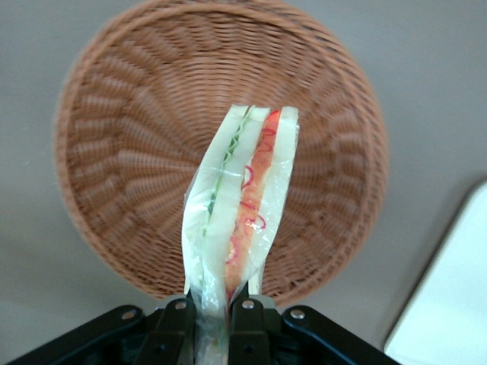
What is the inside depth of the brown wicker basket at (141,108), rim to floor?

5 centimeters

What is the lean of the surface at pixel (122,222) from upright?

30°

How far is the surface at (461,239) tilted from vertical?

88°

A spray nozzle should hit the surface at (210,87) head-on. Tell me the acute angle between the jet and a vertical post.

5°

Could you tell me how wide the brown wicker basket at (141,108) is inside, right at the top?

27 centimeters

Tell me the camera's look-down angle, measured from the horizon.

72°

